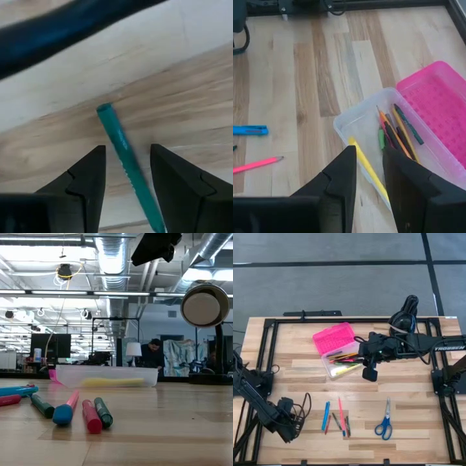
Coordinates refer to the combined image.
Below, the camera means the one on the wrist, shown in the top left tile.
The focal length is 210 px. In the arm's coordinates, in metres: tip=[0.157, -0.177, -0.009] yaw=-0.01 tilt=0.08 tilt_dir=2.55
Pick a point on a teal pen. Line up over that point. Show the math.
Teal pen: pixel (124, 158)
Where the gripper would land: (129, 149)
Offset right in the image ≈ -0.003 m
Offset up in the image ≈ -0.006 m
Image right, in the arm's axes = (cos(yaw), sin(yaw)) = (cos(-0.01), sin(-0.01)) = (1.000, -0.010)
Image up, in the arm's axes = (-sin(yaw), cos(yaw)) = (0.010, 1.000)
Move = offset right × image right + offset up × image up = -0.003 × (1.000, -0.010) + (-0.006) × (0.010, 1.000) = (-0.003, -0.006) m
Goal = tip + move = (0.157, -0.177) + (-0.003, -0.006) = (0.154, -0.183) m
Length of the move = √((-0.003)² + (-0.006)²) = 0.007 m
Already lined up (within 0.02 m)? 0.007 < 0.02, so yes
